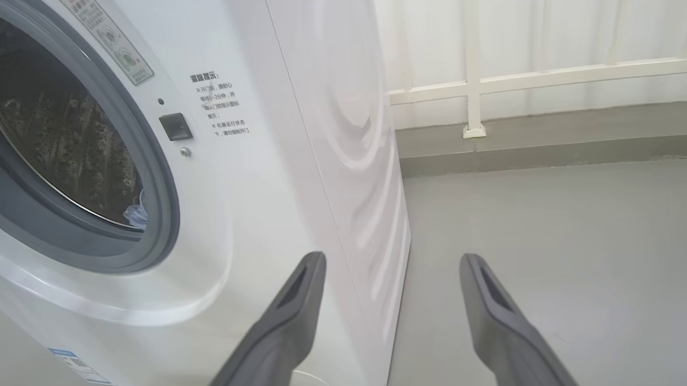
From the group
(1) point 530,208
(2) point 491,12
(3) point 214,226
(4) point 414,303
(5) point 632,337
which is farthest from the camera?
(2) point 491,12

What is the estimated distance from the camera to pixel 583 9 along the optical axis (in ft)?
2.940

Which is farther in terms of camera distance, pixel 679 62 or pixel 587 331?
pixel 679 62

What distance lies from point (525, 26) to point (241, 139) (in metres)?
0.991

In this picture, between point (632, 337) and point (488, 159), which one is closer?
point (632, 337)

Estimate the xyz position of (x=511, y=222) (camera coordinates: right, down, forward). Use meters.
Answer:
(0.394, 0.067, 0.768)

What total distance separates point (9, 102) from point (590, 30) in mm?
1225

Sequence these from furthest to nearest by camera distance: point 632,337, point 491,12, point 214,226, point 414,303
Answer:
point 491,12 > point 414,303 > point 632,337 > point 214,226

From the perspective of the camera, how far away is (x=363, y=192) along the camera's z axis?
0.456 meters

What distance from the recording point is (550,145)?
3.008 ft

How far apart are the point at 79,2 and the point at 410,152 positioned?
2.953 ft

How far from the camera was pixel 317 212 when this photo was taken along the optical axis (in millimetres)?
312

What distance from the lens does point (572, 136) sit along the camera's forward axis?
36.41 inches

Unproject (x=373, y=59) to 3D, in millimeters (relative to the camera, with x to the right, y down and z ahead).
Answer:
(47, -199, 546)

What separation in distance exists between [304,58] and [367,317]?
307 mm

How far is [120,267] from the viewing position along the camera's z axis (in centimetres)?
43.0

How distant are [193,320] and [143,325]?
0.095 m

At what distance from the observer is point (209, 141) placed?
27.5cm

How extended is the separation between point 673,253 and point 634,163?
36.5cm

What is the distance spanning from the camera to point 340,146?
0.382m

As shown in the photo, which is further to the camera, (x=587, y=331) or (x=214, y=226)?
(x=587, y=331)

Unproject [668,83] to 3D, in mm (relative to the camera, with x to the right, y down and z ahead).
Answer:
(968, -335, 950)

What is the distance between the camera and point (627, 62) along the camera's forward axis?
0.909 m
